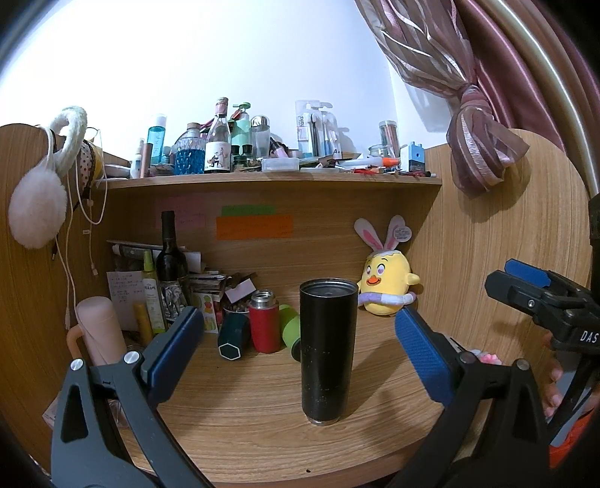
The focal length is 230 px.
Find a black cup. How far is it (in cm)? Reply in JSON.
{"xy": [328, 300], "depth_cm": 21.6}
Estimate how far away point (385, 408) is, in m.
0.268
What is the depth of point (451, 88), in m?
0.332
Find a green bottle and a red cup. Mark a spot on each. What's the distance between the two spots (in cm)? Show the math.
Green bottle: pixel (149, 277), depth ≈ 41.2 cm
Red cup: pixel (263, 307), depth ≈ 42.9 cm
Difference in the image plane ≈ 25.8 cm
Depth difference = 42.9 − 41.2 = 1.7 cm
Straight-line distance = √(difference in the image plane² + depth difference²) = √(25.8² + 1.7²) = 25.9 cm
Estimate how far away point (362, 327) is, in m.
0.545
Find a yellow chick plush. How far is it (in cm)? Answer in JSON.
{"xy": [386, 280], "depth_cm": 55.7}
